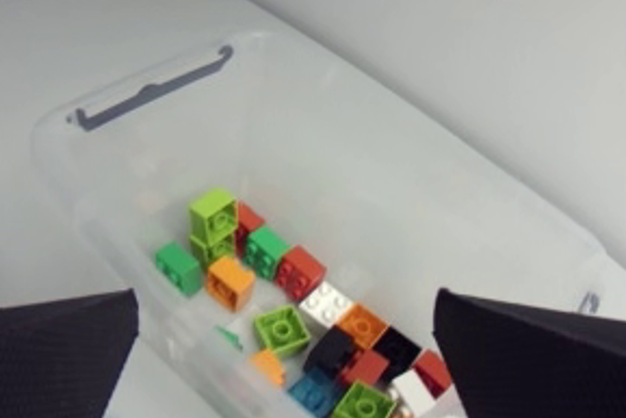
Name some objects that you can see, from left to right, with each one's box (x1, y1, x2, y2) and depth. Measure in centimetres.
green toy block: [156, 243, 204, 297], 35.4 cm
green toy block: [188, 188, 238, 243], 36.5 cm
green toy block: [188, 234, 236, 269], 37.5 cm
orange toy block: [206, 256, 256, 312], 35.5 cm
green toy block: [245, 225, 290, 279], 38.0 cm
green toy block: [253, 305, 310, 357], 35.1 cm
red toy block: [275, 245, 327, 301], 37.3 cm
red toy block: [338, 351, 388, 386], 31.8 cm
red toy block: [414, 349, 453, 396], 32.5 cm

